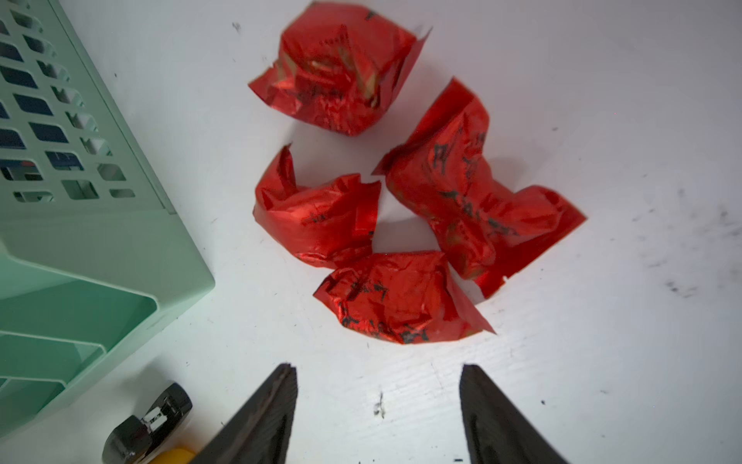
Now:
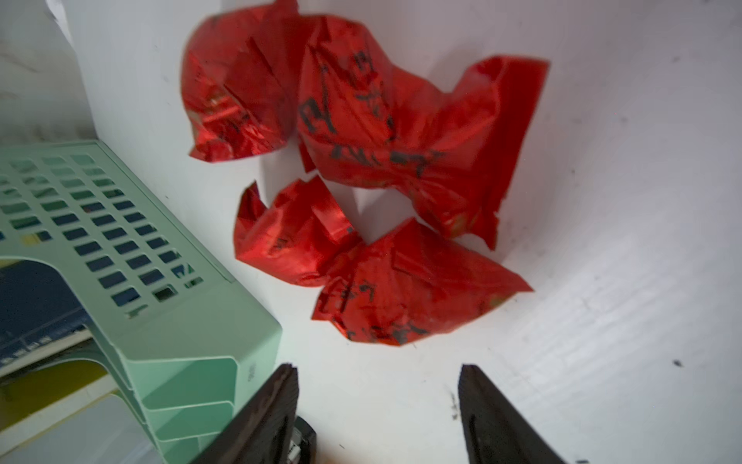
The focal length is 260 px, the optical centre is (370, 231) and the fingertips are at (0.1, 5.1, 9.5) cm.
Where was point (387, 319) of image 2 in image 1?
[398, 320]
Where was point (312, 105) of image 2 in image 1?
[443, 150]
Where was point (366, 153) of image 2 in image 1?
[458, 200]
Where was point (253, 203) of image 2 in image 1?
[286, 164]
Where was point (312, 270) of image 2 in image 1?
[322, 252]
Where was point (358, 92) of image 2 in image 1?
[465, 156]
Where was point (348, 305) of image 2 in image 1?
[360, 296]
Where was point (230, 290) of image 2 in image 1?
[168, 222]
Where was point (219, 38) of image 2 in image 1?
[370, 32]
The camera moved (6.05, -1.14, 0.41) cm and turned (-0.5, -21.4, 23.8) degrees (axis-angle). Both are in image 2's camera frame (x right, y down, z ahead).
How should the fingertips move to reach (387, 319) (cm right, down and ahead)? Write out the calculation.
Same point in image 1: (398, 320)
Lens distortion: small
Corrected for the turn = (398, 320) rotated by (0.5, 21.4, -23.8) degrees = (543, 287)
Shift in x = 543 - 387 = 156 px
Pixels from centre = 543 - 370 = 173 px
Depth = (focal length * move right - pixels from centre * move ahead) / shift = (260 * 6.05 - 173 * 0.41) / 156 = (1573 - 70.93) / 156 = 1502.07 / 156 = 9.6 cm
Right of the camera ≈ 0.7 cm
Down from the camera ≈ 3.0 cm
Offset = (right, down, depth) - fingertips = (0.7, 3.0, 9.6) - (0.1, 5.1, 9.5) = (0.6, -2.1, 0.1) cm
If I closed now, would that point be between the fingertips? maybe
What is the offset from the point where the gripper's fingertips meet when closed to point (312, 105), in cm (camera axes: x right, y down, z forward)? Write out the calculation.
Same point in image 1: (443, 150)
Lens distortion: small
Corrected for the turn = (443, 150) rotated by (0.5, 21.4, -23.8) degrees = (512, 85)
Shift in x = 512 - 312 = 200 px
Pixels from centre = 512 - 370 = 142 px
Depth = (focal length * move right - pixels from centre * move ahead) / shift = (260 * 6.05 - 142 * 0.41) / 200 = (1573 - 58.22) / 200 = 1514.78 / 200 = 7.6 cm
Right of the camera ≈ -1.7 cm
Down from the camera ≈ -3.4 cm
Offset = (right, down, depth) - fingertips = (-1.7, -3.4, 7.6) - (0.1, 5.1, 9.5) = (-1.8, -8.5, -1.9) cm
If I closed now, would that point be between the fingertips? no
